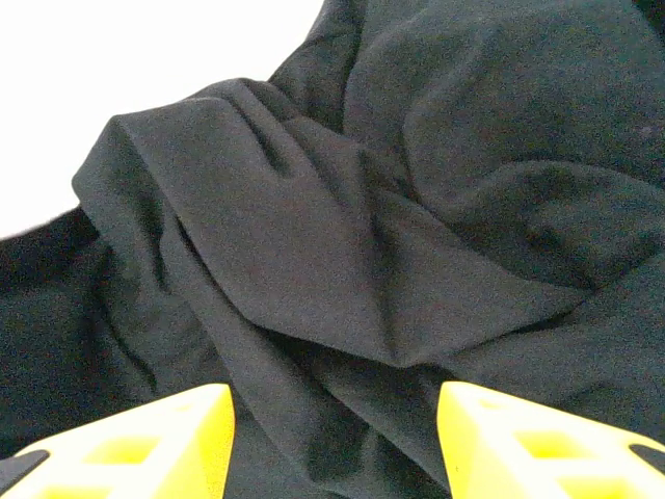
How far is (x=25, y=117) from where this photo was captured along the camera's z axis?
0.447m

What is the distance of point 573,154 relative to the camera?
165mm

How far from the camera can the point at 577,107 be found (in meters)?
0.162

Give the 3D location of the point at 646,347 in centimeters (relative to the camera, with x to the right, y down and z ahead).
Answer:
(11.6, 3.5, 14.7)

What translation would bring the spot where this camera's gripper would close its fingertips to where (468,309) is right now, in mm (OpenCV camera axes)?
(57, -11, 76)

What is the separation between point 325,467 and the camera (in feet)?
0.612

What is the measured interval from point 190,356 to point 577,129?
22.5 cm

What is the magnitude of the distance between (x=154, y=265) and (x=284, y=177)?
9.0 cm

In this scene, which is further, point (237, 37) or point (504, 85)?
point (237, 37)

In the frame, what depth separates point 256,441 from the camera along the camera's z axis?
220mm

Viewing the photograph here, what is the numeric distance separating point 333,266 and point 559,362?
0.316 feet

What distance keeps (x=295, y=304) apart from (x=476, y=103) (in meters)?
0.119

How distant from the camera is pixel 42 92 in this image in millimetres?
435

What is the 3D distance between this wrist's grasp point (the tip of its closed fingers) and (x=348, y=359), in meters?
0.102

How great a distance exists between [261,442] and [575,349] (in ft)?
0.523

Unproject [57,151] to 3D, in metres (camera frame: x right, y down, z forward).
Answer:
(-0.271, -0.100, 0.406)

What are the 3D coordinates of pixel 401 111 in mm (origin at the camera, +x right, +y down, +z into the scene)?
(37, -69, 202)

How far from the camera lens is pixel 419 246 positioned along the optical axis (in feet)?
0.604

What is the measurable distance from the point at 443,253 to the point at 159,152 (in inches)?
5.39

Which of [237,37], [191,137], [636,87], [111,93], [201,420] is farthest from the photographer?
[111,93]

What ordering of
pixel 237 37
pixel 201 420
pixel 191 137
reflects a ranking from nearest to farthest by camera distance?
pixel 201 420 < pixel 191 137 < pixel 237 37

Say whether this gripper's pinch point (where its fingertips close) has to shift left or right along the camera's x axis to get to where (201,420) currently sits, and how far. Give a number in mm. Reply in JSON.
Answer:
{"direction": "left", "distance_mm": 25}

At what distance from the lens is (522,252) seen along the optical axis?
0.575 ft

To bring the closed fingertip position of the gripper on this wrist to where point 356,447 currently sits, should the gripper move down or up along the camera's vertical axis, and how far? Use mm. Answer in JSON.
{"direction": "down", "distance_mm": 58}

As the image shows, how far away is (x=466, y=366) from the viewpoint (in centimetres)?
17.0

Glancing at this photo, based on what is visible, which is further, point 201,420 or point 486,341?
point 486,341

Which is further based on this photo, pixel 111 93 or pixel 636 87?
pixel 111 93
